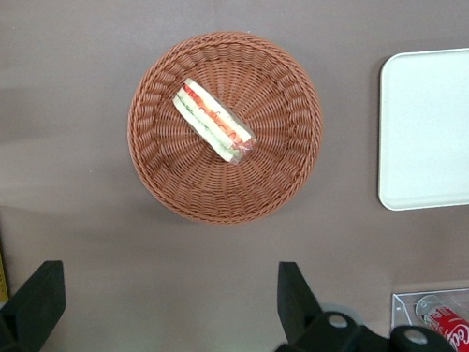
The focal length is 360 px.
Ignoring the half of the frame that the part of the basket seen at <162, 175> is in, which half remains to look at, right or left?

right

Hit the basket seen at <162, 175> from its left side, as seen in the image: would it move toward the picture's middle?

yes

